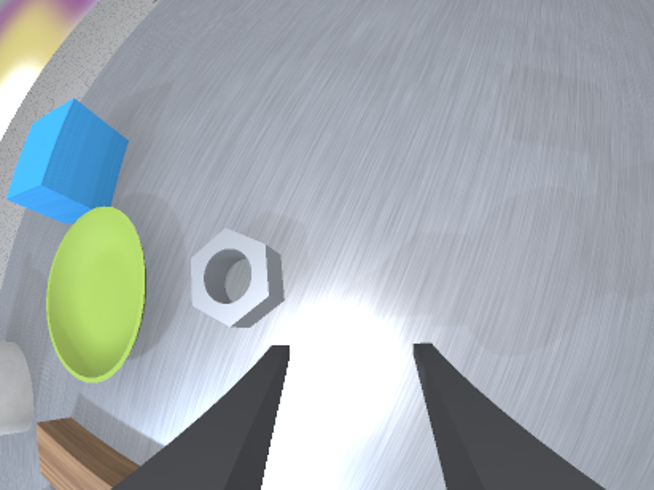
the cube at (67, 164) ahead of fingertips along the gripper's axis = 3.9 centimetres
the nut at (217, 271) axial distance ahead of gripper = 3.1 centimetres
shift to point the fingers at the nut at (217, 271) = 6.4 centimetres left; 2.2 centimetres up
